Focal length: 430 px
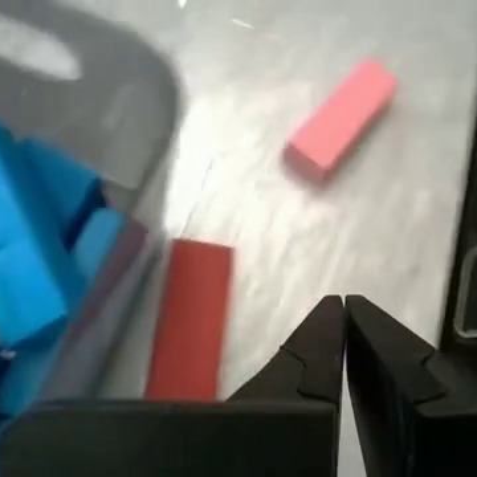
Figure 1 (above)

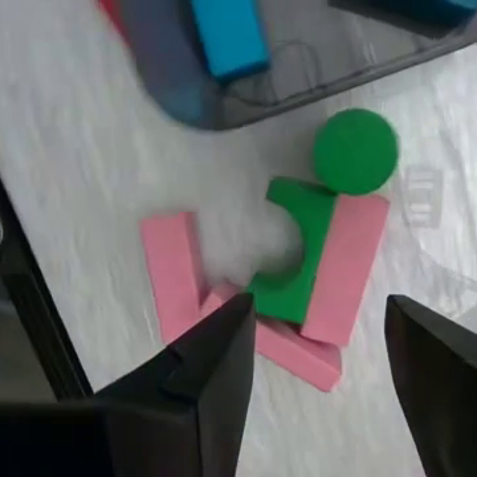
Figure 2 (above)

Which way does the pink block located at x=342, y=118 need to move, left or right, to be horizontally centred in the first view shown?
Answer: Left.
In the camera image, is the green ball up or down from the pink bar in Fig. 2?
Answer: Up.
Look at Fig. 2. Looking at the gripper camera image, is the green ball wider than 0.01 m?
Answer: Yes.
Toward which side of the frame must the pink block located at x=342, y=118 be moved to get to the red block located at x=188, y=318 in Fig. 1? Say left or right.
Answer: Left.
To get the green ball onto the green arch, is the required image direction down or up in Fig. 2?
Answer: Down.
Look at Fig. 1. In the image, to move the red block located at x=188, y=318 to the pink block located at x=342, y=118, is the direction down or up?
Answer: Up.
